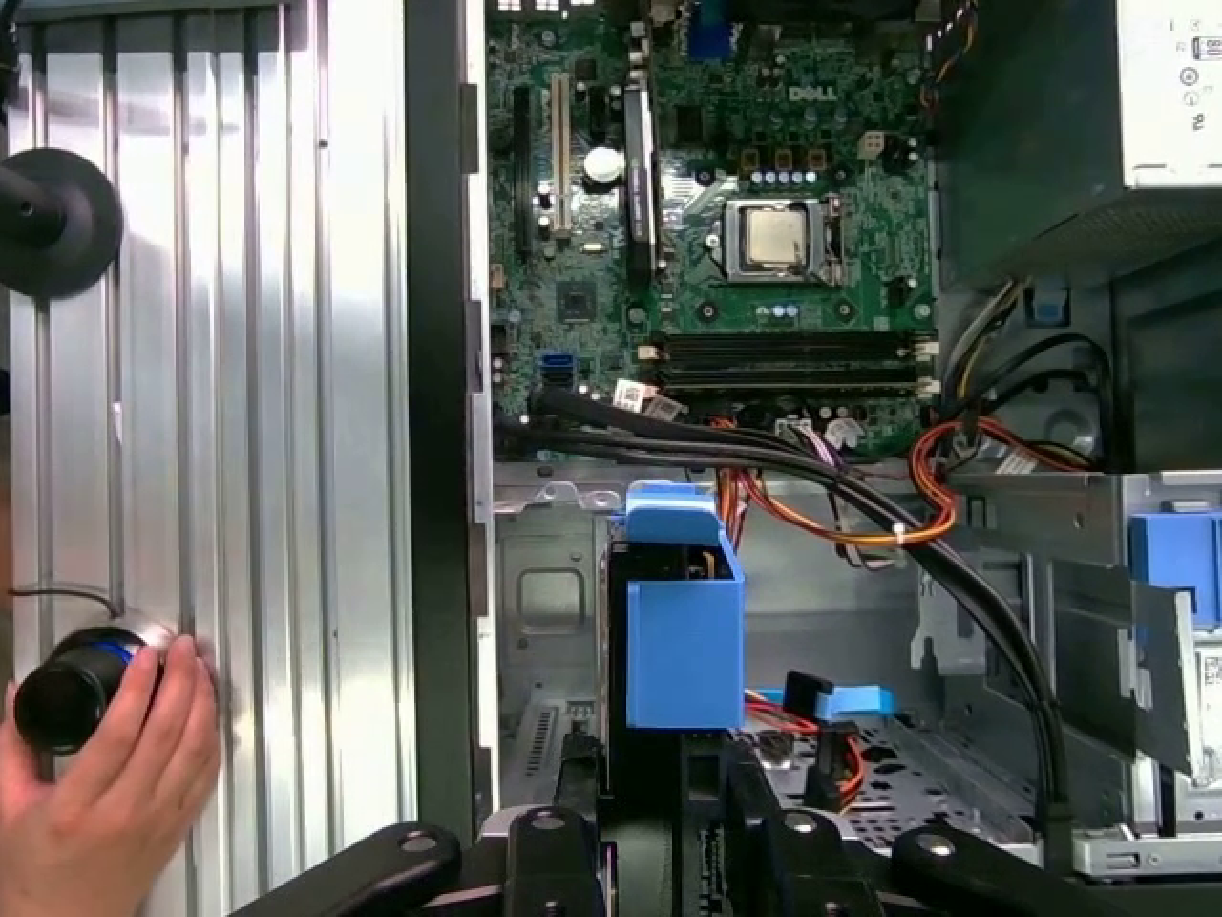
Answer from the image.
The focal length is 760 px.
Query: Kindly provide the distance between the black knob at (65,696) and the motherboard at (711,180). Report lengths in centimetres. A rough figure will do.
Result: 43
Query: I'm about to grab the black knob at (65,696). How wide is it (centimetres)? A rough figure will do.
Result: 4
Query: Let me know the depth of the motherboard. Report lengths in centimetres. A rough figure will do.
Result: 41
